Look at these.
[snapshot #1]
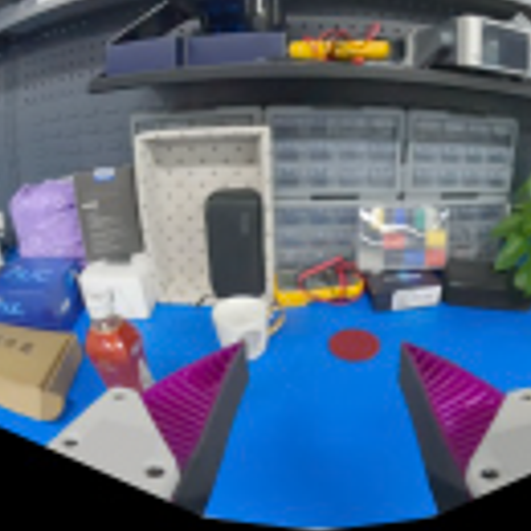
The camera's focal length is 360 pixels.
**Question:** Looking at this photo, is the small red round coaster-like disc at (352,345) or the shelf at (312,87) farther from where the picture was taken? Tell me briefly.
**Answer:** I think the shelf.

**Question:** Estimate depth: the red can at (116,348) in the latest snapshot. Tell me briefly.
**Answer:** 36.2 cm or so.

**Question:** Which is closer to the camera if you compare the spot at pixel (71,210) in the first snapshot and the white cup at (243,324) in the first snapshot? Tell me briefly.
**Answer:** The white cup at (243,324) in the first snapshot is closest.

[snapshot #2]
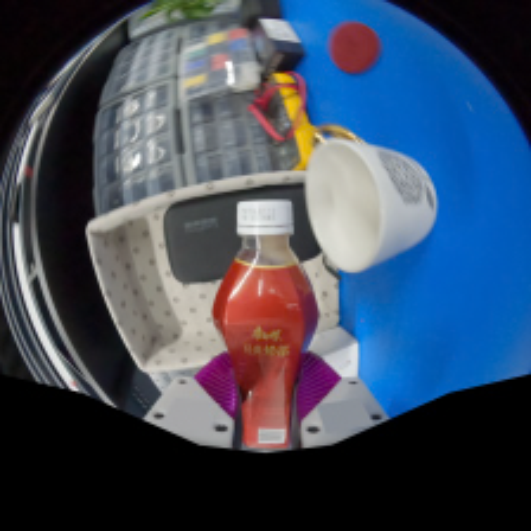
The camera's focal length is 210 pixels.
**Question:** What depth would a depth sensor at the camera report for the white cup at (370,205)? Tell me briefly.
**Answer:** I'd say 12.4 cm.

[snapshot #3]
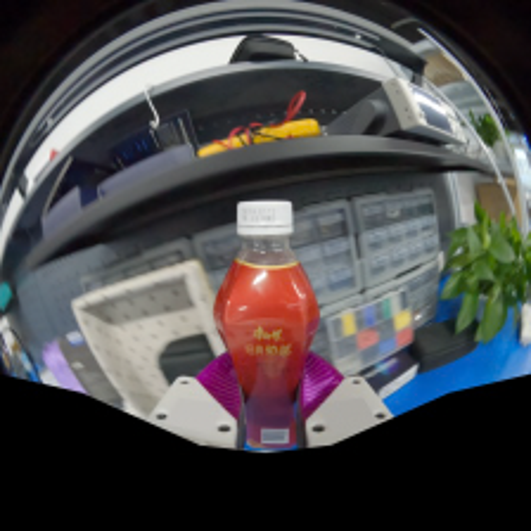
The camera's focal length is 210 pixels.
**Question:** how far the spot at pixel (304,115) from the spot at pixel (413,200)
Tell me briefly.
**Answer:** Best guess: 35.9 cm.

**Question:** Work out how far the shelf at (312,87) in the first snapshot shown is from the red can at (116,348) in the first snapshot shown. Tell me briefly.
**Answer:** Approximately 70.6 cm.

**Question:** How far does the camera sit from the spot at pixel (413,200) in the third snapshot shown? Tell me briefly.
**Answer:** The camera is 37.1 cm from the spot at pixel (413,200) in the third snapshot shown.

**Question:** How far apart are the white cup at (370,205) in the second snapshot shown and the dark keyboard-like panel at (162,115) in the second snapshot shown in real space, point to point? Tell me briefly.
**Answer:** Approximately 37.5 cm.

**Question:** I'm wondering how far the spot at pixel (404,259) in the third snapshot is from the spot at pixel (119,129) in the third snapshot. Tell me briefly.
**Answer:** Approximately 70.4 cm.

